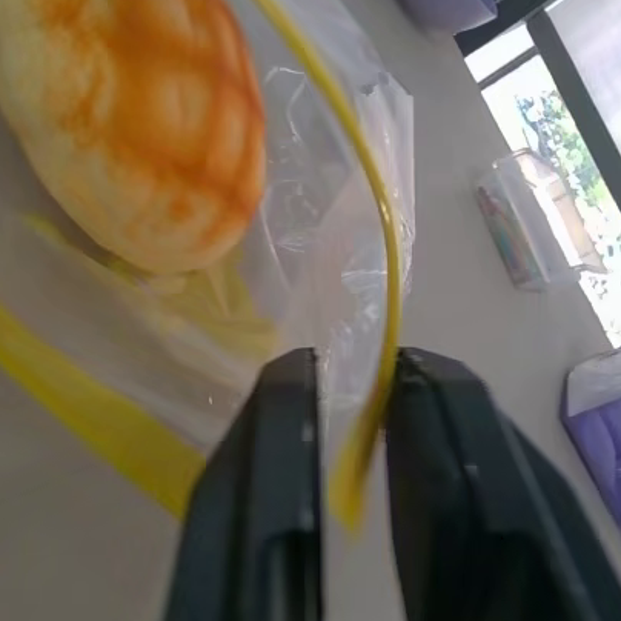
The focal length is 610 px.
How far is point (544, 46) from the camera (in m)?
0.803
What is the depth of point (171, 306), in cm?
15.0
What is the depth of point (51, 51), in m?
0.117
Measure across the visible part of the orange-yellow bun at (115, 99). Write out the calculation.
Real size ≈ 5.7 cm
Edges: (12, 128), (251, 63)
Size in the image = √((251 - 12)² + (128 - 63)²) = 248 px
